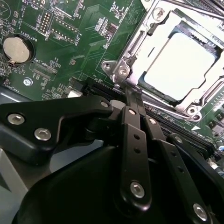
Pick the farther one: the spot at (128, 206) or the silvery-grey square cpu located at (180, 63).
The silvery-grey square cpu located at (180, 63)
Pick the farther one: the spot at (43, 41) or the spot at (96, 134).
The spot at (43, 41)
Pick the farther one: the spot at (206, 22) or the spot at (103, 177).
The spot at (206, 22)
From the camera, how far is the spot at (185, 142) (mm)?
114 millimeters
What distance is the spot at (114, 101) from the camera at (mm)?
132 millimeters
